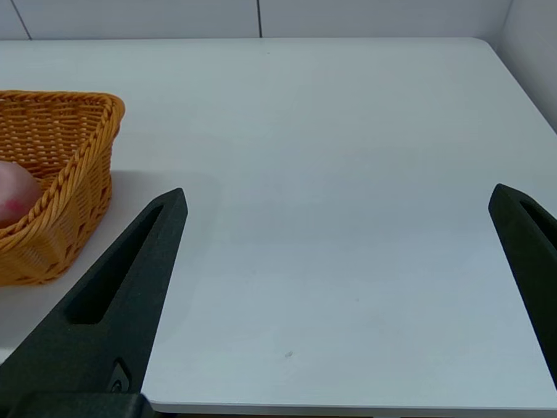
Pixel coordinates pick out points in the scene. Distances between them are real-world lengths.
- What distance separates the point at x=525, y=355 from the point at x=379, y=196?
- 6.5 in
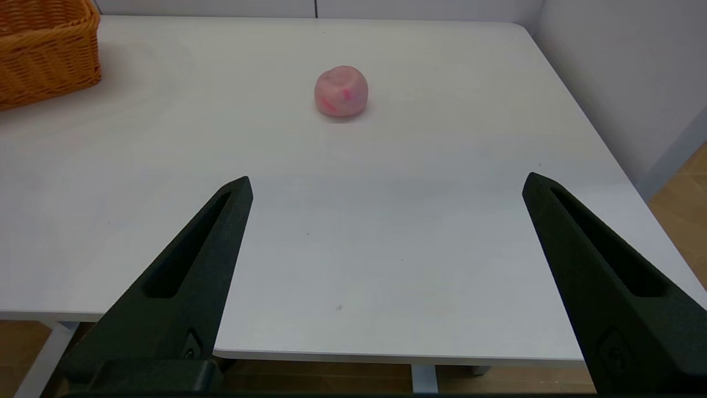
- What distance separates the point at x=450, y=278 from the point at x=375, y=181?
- 4.5 in
